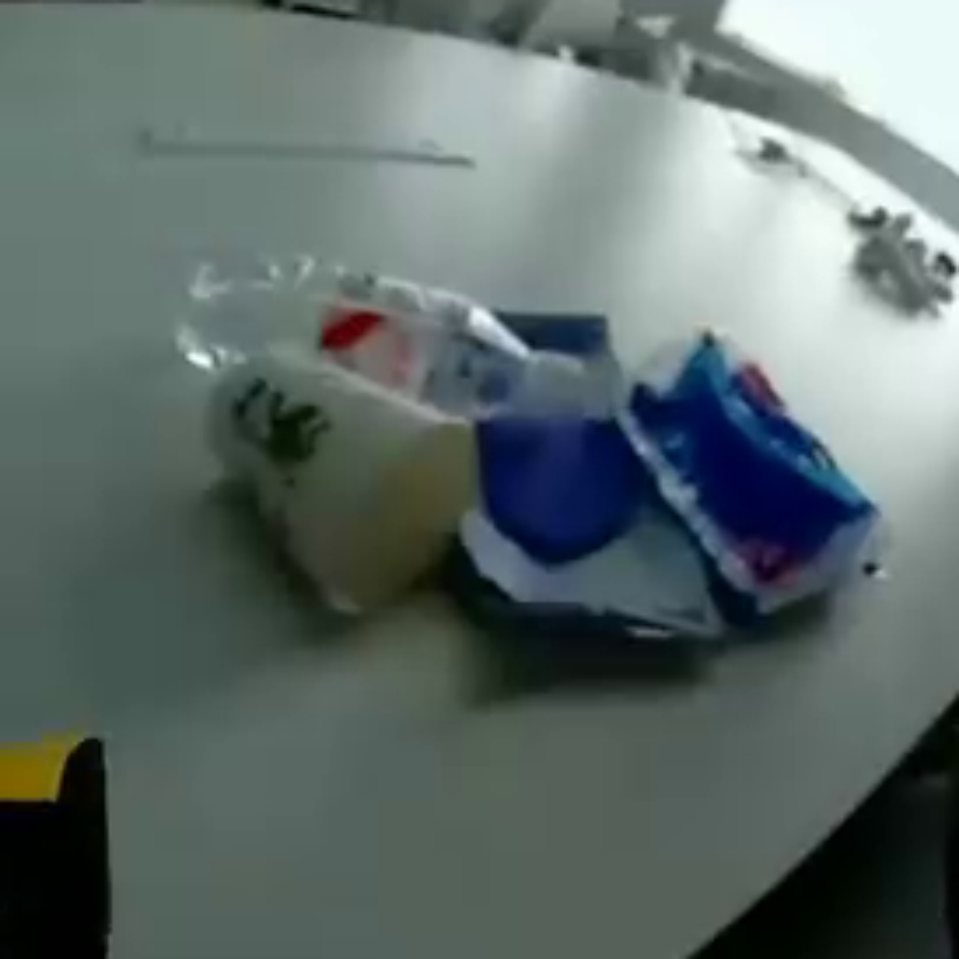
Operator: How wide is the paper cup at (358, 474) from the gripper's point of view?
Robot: I'd estimate 6 centimetres.
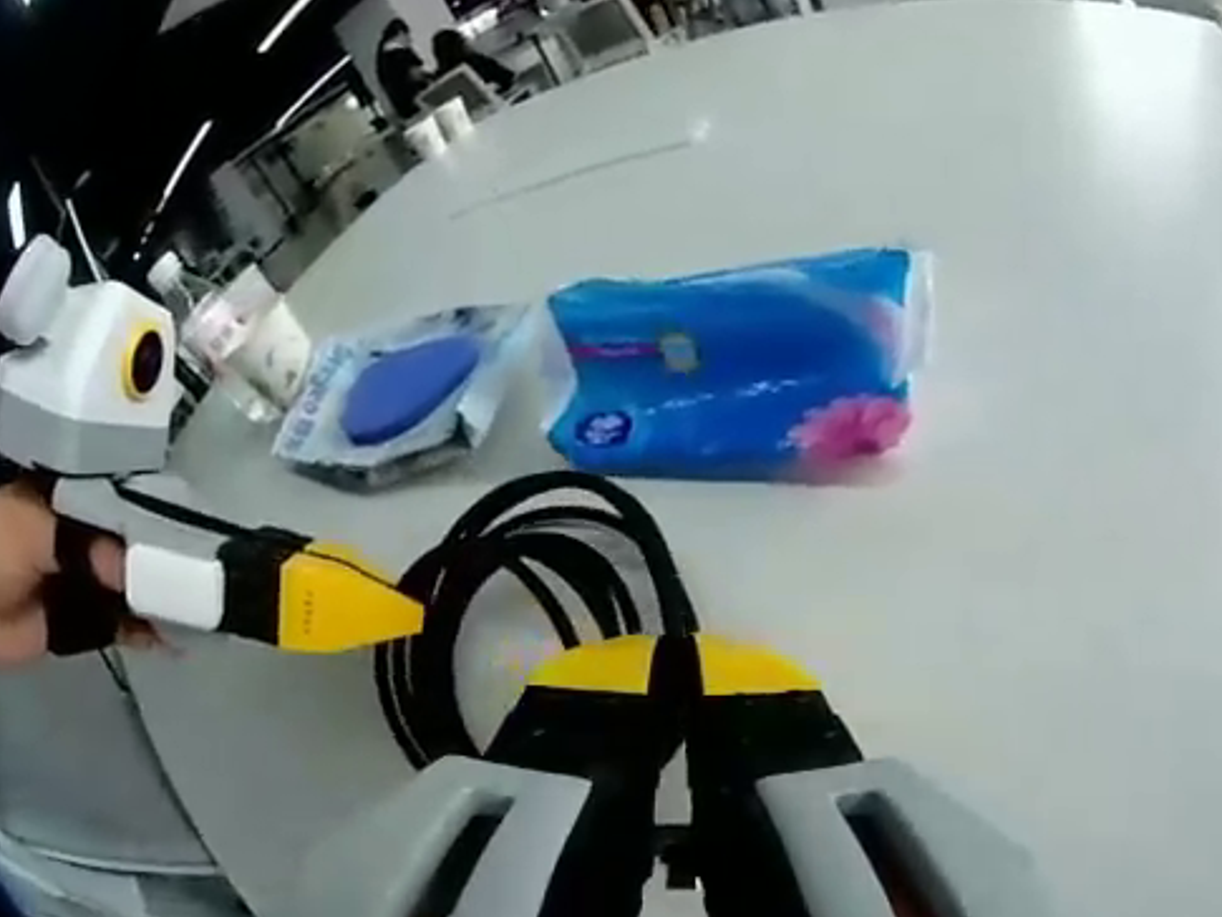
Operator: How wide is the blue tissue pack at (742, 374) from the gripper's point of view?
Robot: I'd estimate 7 centimetres.
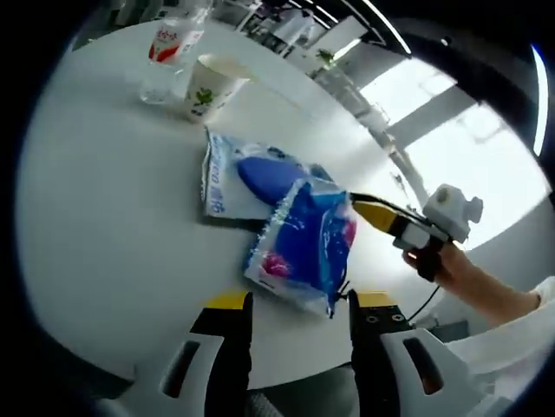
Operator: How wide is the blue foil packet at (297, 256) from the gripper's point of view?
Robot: I'd estimate 9 centimetres.
